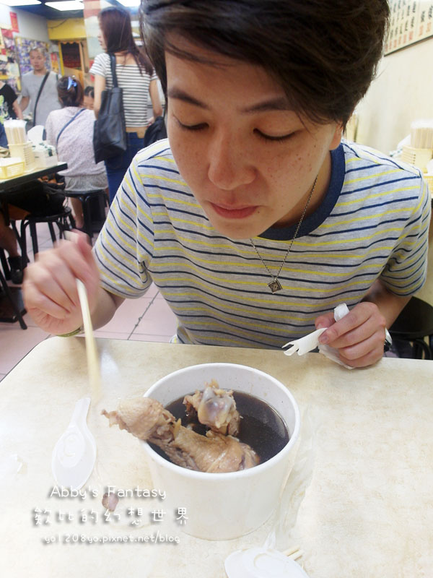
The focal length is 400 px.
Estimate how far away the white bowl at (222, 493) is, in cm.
37.4
